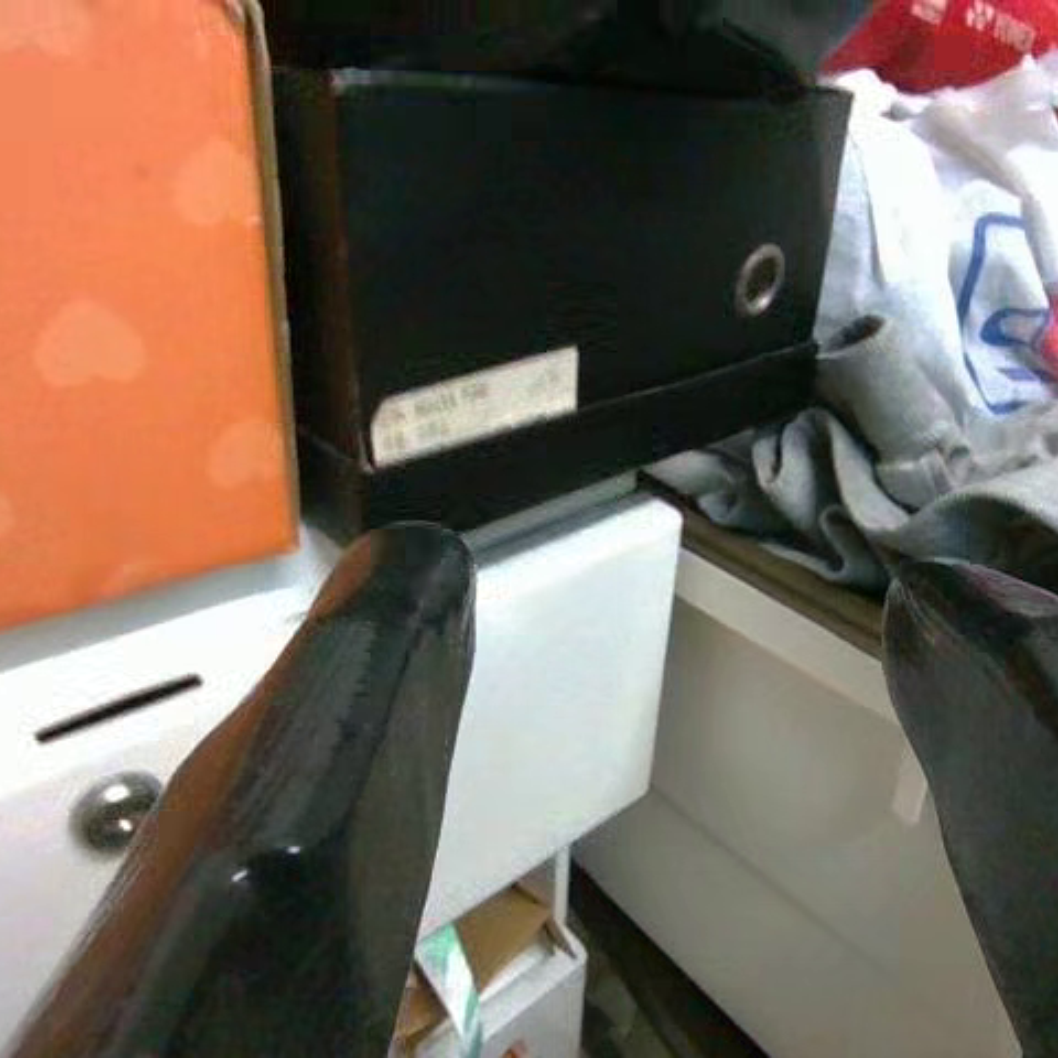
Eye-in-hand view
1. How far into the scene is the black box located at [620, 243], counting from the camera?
27.1 cm.
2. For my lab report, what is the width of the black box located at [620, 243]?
12.0 cm.
